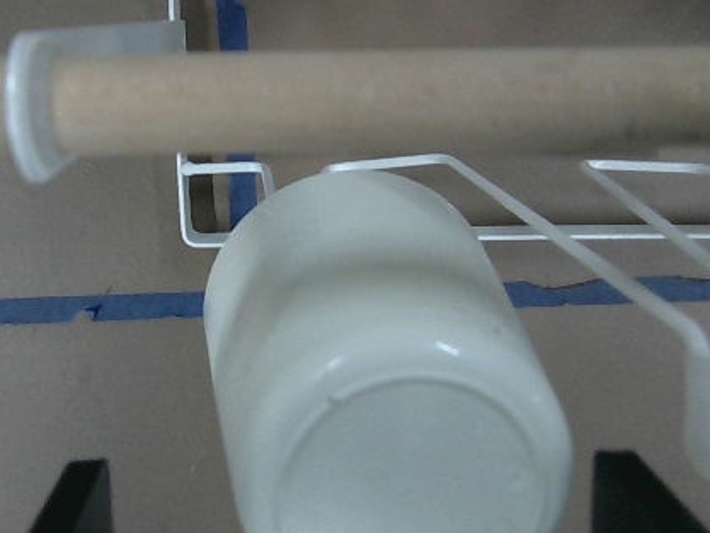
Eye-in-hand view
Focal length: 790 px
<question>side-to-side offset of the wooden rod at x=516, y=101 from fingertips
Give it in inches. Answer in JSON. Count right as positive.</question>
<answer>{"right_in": 0.7}</answer>
